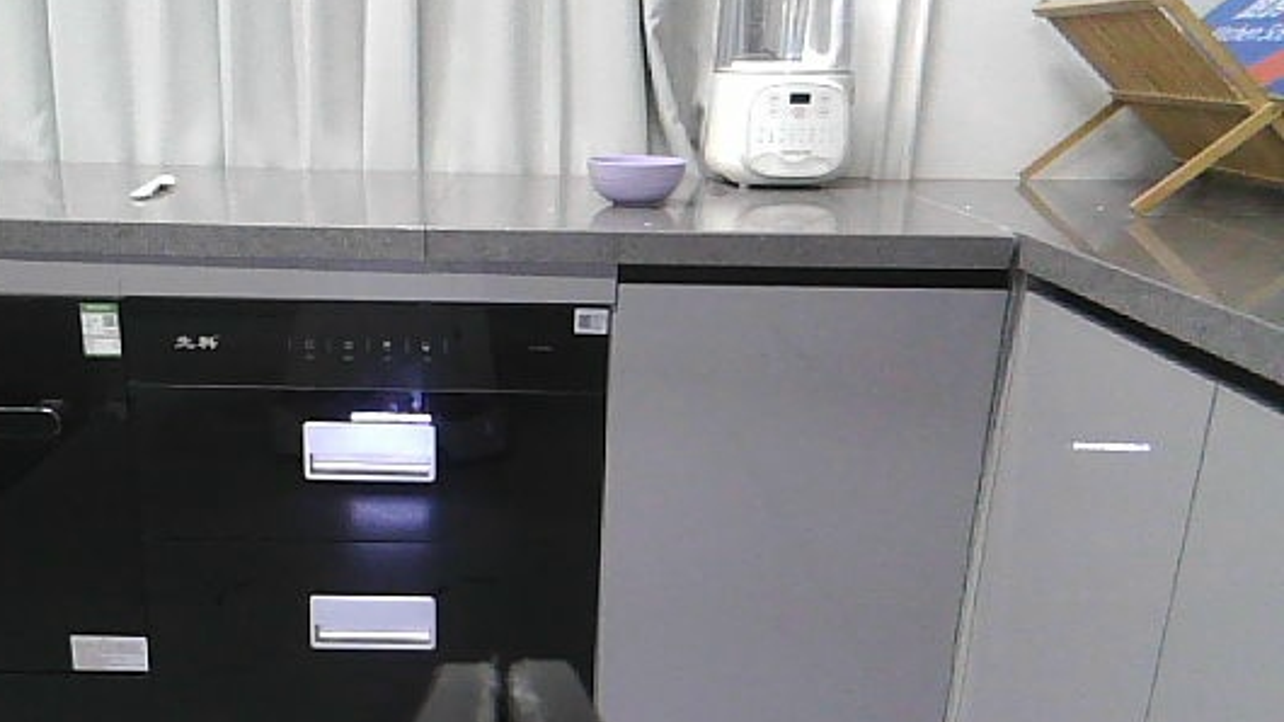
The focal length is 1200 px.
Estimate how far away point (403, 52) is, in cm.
191.9
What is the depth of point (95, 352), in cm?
145.2
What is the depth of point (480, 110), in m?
1.97
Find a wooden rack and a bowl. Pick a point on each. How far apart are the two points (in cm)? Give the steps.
Wooden rack: pixel (1168, 71), depth ~ 160.5 cm
Bowl: pixel (635, 180), depth ~ 155.0 cm
Offset in the image plane ~ 72.6 cm
Depth offset = 160.5 - 155.0 = 5.5 cm
Distance = sqrt(offset in the image plane**2 + depth offset**2) = sqrt(72.6**2 + 5.5**2) = 72.8 cm
